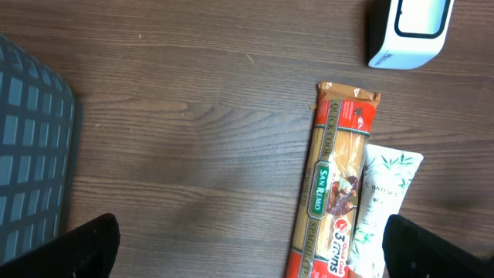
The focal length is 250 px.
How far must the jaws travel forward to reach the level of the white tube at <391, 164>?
approx. 0.238 m
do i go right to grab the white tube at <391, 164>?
yes
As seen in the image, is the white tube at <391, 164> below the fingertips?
no
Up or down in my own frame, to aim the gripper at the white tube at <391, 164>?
down
